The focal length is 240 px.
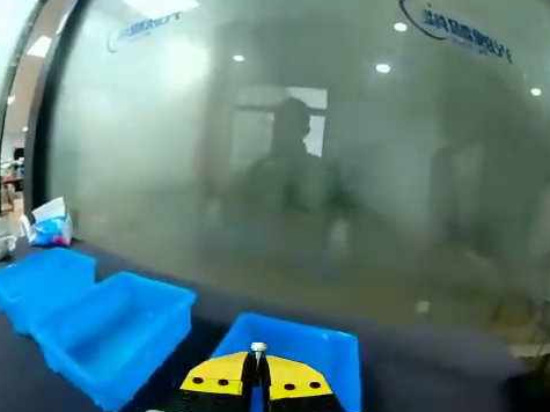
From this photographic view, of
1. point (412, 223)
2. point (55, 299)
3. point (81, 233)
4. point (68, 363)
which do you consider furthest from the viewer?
point (81, 233)

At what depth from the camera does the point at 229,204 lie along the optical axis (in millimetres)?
385

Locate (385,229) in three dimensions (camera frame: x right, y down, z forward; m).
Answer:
(0.160, 0.030, 0.331)

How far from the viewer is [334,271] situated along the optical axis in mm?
356

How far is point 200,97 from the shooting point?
37.7 cm

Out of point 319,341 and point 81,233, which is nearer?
point 319,341

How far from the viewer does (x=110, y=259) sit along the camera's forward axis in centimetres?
41.7

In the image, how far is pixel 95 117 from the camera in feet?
1.464

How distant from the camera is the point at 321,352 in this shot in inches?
7.92

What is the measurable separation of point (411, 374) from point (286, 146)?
34.9 centimetres

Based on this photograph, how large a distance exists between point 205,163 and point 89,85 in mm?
447

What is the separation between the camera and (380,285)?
34.0cm

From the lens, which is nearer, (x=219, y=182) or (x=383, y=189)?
(x=383, y=189)

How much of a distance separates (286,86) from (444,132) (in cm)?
24.5

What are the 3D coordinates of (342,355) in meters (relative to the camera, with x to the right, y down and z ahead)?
(0.065, 0.137, 0.192)

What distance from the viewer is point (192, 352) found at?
0.221 metres

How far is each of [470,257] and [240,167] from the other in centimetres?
39.7

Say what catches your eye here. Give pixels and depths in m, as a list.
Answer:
- small silver metal screw (258, 348): 0.108 m
